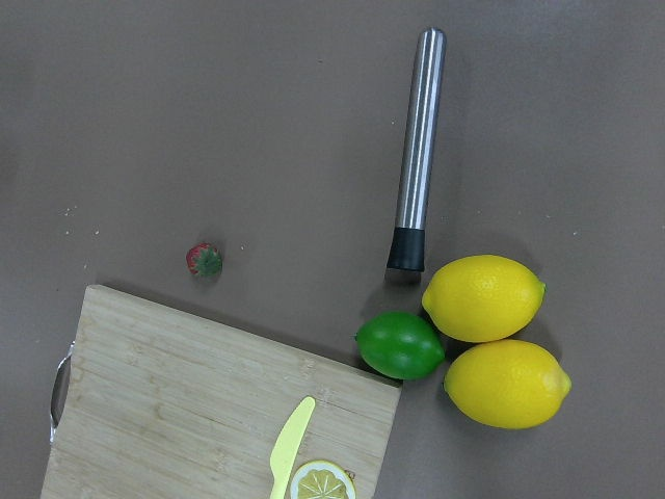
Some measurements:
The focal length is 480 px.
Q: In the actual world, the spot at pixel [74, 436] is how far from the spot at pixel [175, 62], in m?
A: 0.393
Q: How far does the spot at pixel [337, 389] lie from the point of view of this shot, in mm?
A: 421
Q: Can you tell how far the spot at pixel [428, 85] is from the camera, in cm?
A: 40.2
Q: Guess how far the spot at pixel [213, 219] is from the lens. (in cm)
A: 47.2
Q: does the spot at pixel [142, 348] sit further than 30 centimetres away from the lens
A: Yes.
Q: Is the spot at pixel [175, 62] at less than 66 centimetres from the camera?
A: Yes.
